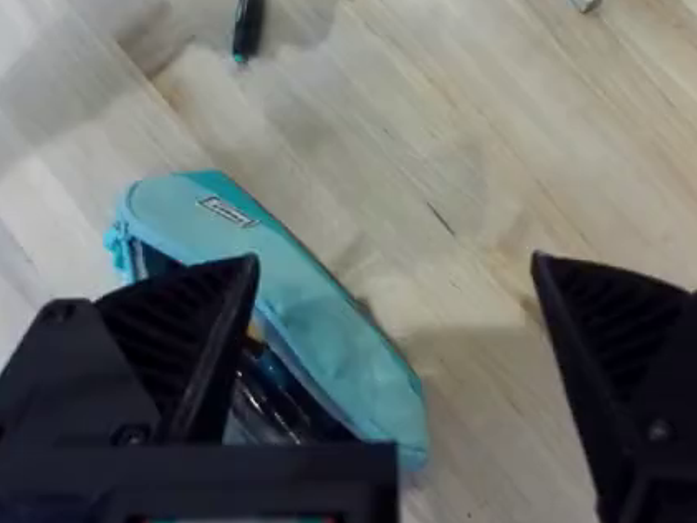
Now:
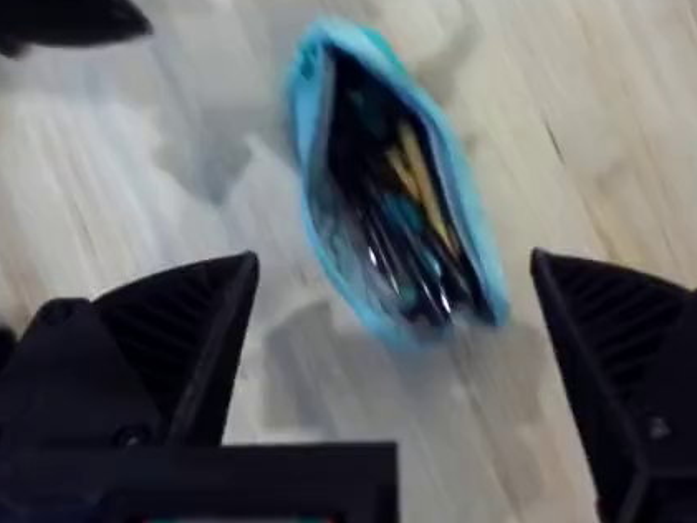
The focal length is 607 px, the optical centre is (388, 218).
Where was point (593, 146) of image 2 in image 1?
[487, 209]
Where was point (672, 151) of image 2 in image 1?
[575, 185]
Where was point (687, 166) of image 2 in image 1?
[596, 196]
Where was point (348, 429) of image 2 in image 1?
out of view
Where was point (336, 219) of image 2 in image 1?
hidden
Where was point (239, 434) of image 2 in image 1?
out of view
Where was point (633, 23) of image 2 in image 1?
[488, 65]
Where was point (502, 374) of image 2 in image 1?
[466, 495]
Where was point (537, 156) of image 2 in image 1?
[429, 240]
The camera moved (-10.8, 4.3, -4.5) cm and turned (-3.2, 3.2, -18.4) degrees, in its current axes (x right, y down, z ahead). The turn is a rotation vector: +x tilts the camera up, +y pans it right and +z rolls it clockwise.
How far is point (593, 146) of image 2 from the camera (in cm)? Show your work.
Same point in image 1: (487, 209)
Lens distortion: small
Corrected for the turn = (487, 209) rotated by (3.2, -3.2, 18.4) degrees = (456, 202)
Shift in x = 456 - 593 = -137 px
Pixels from centre = 456 - 388 = 68 px
Depth = (focal length × move right - pixels from centre × move ahead) / shift = (607 × (-10.8) - 68 × (-4.5)) / (-137) = (-6555.6 - (-306)) / (-137) = -6249.6 / (-137) = 45.6 cm
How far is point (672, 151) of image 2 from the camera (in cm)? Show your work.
Same point in image 1: (575, 185)
Lens distortion: small
Corrected for the turn = (575, 185) rotated by (3.2, -3.2, 18.4) degrees = (546, 207)
Shift in x = 546 - 672 = -126 px
Pixels from centre = 546 - 388 = 158 px
Depth = (focal length × move right - pixels from centre × move ahead) / shift = (607 × (-10.8) - 158 × (-4.5)) / (-126) = (-6555.6 - (-711)) / (-126) = -5844.6 / (-126) = 46.4 cm
